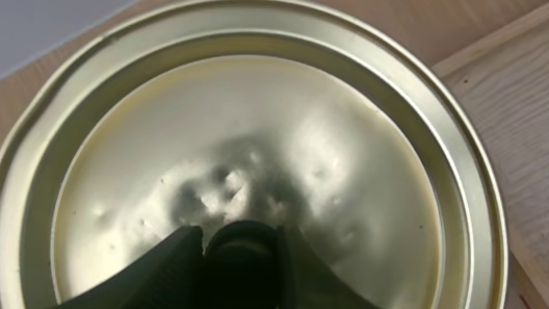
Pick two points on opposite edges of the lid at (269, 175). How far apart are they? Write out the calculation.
Real span ~ 16.9 cm
Opposite edges: (2, 149), (499, 199)
Apparent span = sqrt((499 - 2)**2 + (199 - 149)**2) = 500 px
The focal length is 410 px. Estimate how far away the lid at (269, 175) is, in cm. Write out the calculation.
Distance = focal length * real span / apparent span = 410 * 16.9 / 500 = 13.9 cm
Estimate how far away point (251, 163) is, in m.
0.15
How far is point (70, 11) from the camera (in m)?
0.28
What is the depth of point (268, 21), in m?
0.14
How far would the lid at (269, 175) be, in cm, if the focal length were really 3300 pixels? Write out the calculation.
Distance = focal length * real span / apparent span = 3300 * 16.9 / 500 = 111.5 cm
